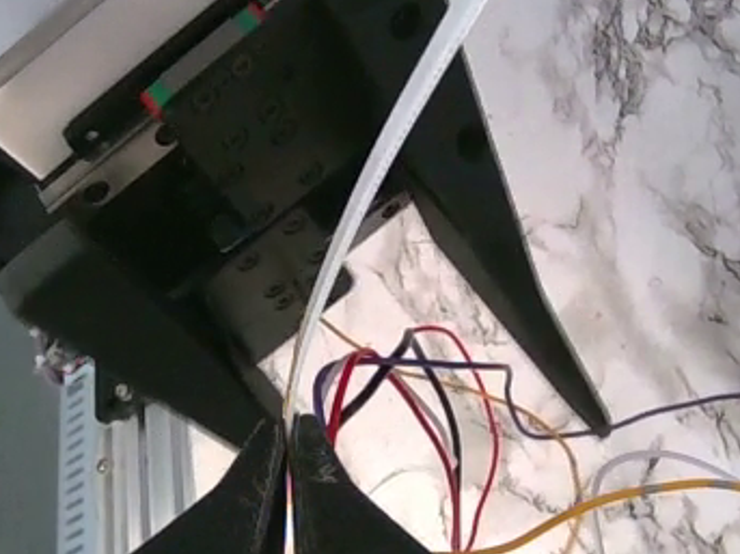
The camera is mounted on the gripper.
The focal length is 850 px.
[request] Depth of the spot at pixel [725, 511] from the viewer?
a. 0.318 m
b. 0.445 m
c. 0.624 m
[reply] a
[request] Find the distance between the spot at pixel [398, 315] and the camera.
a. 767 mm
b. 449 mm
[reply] b
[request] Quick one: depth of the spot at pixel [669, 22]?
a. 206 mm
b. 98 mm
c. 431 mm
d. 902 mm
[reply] c
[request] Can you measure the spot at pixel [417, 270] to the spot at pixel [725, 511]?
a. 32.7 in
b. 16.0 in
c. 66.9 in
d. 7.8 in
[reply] d
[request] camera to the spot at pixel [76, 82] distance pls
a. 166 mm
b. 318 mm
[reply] a
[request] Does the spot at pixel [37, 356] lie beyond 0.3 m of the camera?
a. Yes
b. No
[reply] a
